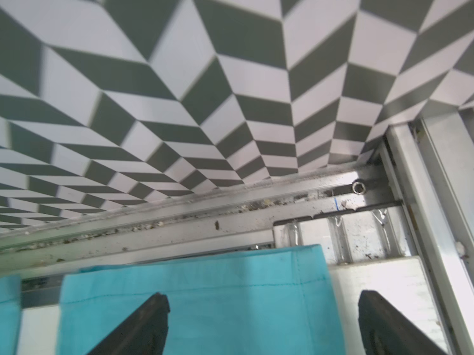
the cloth near (x=258, y=286) lateral position vs fingertips = right by 0.3 cm
the cloth near (x=258, y=286) depth from viewpoint = 12.7 cm
